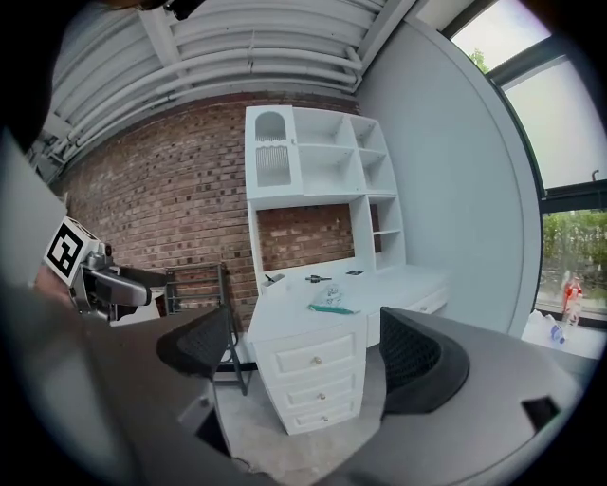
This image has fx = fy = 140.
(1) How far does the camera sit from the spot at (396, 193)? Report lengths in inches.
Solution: 35.3 inches.
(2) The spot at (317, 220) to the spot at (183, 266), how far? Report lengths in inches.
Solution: 43.3 inches.
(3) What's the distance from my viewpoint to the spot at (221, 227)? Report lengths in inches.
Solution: 37.9 inches.
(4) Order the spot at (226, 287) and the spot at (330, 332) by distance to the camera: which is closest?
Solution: The spot at (330, 332).
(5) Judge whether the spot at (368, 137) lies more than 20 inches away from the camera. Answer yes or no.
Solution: Yes.
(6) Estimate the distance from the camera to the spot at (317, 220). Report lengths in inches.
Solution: 43.7 inches.
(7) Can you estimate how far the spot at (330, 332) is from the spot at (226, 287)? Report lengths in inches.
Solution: 33.8 inches.
